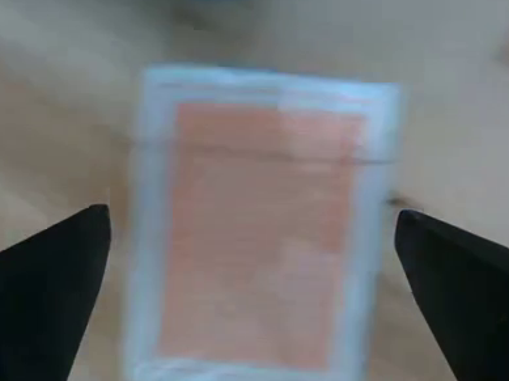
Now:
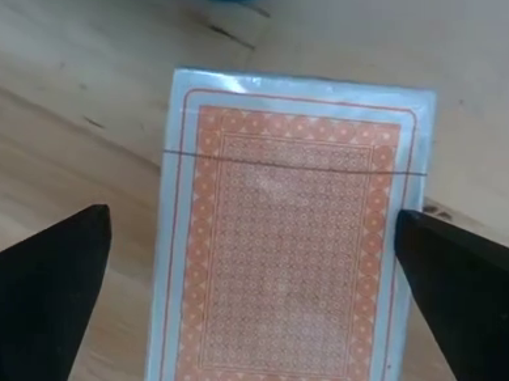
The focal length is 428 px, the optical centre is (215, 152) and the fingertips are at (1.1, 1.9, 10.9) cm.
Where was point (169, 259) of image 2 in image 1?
[149, 241]
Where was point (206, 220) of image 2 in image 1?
[178, 209]
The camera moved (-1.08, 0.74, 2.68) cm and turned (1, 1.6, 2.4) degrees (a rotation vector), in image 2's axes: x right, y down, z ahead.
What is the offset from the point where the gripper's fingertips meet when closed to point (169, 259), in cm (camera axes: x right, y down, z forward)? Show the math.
In image 1: (149, 241)
Lens distortion: small
Without the rotation = (149, 241) rotated by (-1, -1.6, -2.4) degrees = (140, 252)
Shift in x = 140 − 169 = -29 px
Pixels from centre = 140 − 215 = -75 px
Depth = (focal length × move right − pixels from centre × move ahead) ÷ shift = (428 × (-1.08) − (-75) × 2.68) ÷ (-29) = (-462.24 − (-201)) ÷ (-29) = -261.24 ÷ (-29) = 9.0 cm
Right of the camera = (x − centre x) × depth ÷ focal length = (169 − 215) × 9.0 ÷ 428 = -1.0 cm
Down from the camera = (y − centre y) × depth ÷ focal length = (259 − 152) × 9.0 ÷ 428 = 2.2 cm
Offset = (right, down, depth) − fingertips = (-1.0, 2.2, 9.0) − (1.1, 1.9, 10.9) = (-2.1, 0.3, -1.9) cm
If I closed now, would that point be between the fingertips? maybe
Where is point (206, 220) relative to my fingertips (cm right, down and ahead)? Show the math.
In image 1: (178, 209)
Lens distortion: small
Without the rotation = (178, 209) rotated by (-1, -1.6, -2.4) degrees = (168, 219)
Shift in x = 168 − 206 = -38 px
Pixels from centre = 168 − 215 = -47 px
Depth = (focal length × move right − pixels from centre × move ahead) ÷ shift = (428 × (-1.08) − (-47) × 2.68) ÷ (-38) = (-462.24 − (-125.96)) ÷ (-38) = -336.28 ÷ (-38) = 8.8 cm
Right of the camera = (x − centre x) × depth ÷ focal length = (206 − 215) × 8.8 ÷ 428 = -0.2 cm
Down from the camera = (y − centre y) × depth ÷ focal length = (220 − 152) × 8.8 ÷ 428 = 1.4 cm
Offset = (right, down, depth) − fingertips = (-0.2, 1.4, 8.8) − (1.1, 1.9, 10.9) = (-1.3, -0.5, -2.1) cm
If I closed now, would that point be between the fingertips? maybe
